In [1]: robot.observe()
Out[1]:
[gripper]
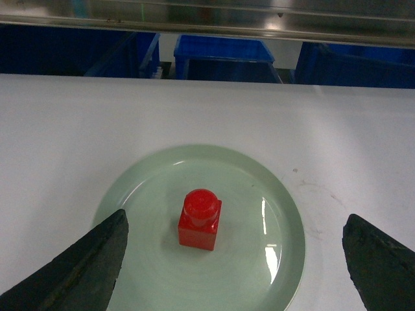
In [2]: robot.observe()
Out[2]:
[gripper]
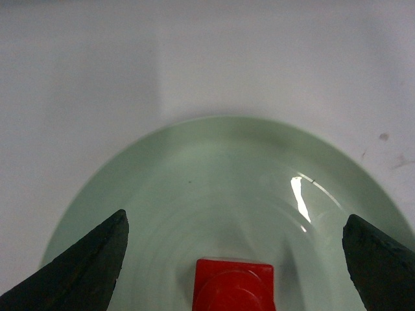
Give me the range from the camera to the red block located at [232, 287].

9.7 centimeters

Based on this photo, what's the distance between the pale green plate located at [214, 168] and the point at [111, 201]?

6.0 centimeters

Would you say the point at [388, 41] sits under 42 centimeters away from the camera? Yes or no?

Yes

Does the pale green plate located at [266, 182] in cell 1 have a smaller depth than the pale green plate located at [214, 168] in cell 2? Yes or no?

No

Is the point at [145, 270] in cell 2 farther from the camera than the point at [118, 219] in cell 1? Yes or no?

Yes

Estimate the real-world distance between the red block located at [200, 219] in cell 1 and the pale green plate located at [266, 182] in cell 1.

10.3 centimeters

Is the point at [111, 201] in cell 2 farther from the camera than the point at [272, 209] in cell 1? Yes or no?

No

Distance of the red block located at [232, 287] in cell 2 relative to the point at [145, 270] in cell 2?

5.7 centimeters

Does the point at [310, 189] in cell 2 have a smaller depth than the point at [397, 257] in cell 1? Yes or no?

No

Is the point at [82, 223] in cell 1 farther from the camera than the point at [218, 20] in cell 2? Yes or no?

Yes

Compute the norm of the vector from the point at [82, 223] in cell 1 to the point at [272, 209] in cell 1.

18.1 centimeters

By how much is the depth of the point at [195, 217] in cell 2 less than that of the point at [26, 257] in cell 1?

7.4 centimeters

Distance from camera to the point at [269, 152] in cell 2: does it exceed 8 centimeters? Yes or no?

Yes

